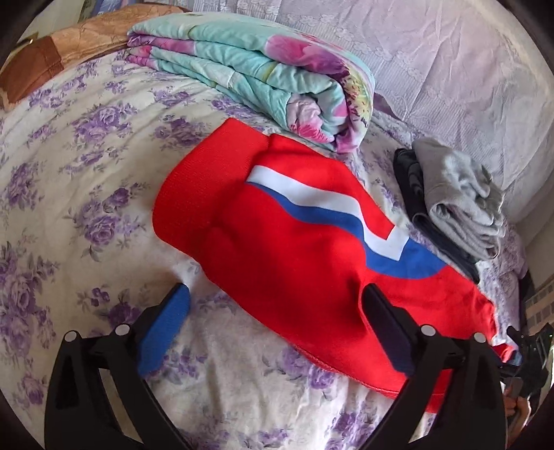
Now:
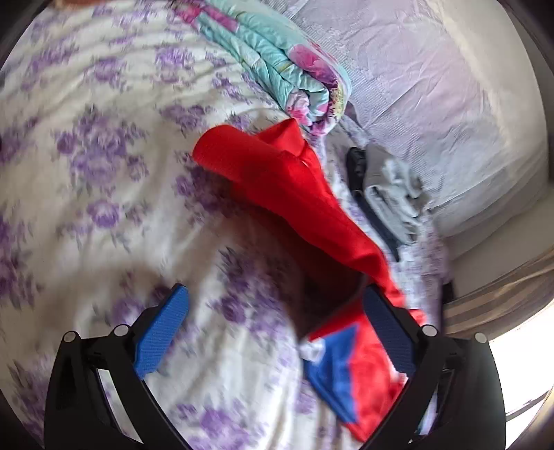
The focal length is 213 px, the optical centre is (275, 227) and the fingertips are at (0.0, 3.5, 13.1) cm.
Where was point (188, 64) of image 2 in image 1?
[125, 121]
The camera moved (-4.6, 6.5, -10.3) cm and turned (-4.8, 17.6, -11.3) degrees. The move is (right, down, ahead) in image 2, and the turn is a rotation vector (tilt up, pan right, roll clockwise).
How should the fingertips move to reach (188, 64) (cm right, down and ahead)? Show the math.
In image 1: (125, 121)
Lens distortion: too large to triangulate
Estimated depth ≈ 18.9 cm
Right of the camera ≈ -10.6 cm
Down from the camera ≈ -20.0 cm
Offset = (right, down, depth) - fingertips = (-10.6, -20.0, 18.9) - (0.0, 3.5, 13.1) = (-10.6, -23.5, 5.8) cm
Between the fingers? no
